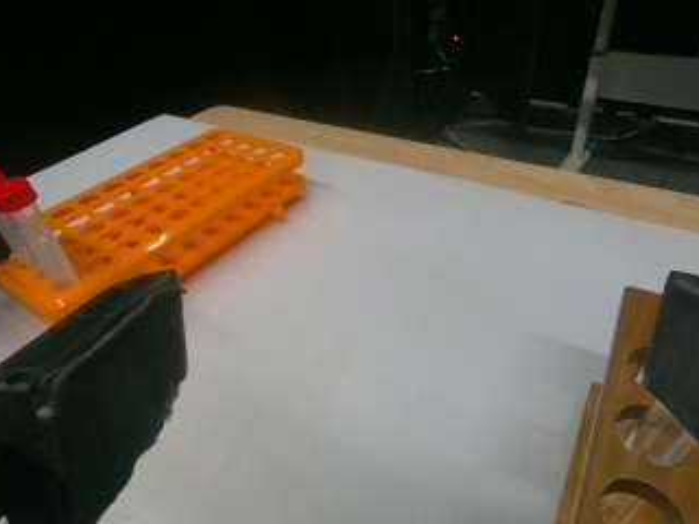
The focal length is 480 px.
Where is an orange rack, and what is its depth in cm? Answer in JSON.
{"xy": [153, 221], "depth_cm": 35.4}
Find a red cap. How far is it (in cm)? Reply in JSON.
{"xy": [12, 195], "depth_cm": 25.1}
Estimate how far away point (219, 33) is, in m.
1.51
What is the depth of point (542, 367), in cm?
28.2
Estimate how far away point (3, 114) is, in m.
1.00
